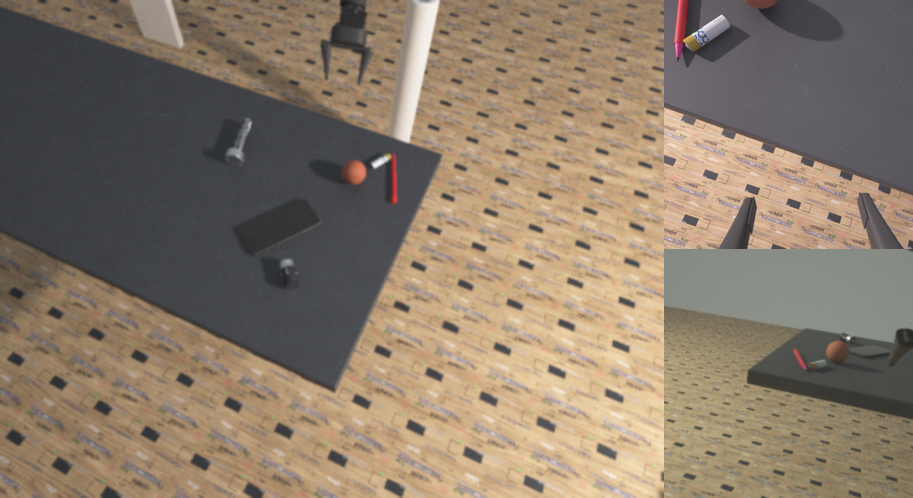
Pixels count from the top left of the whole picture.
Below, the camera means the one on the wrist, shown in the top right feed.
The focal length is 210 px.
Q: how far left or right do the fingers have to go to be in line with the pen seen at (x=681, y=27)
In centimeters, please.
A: Looks like 13.0 centimeters left.
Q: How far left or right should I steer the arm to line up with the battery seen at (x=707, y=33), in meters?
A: I'd say 0.101 meters left.
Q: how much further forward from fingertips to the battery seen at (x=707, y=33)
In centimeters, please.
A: Roughly 15.5 centimeters.
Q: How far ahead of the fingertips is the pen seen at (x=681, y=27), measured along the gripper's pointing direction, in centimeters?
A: Roughly 16.3 centimeters.
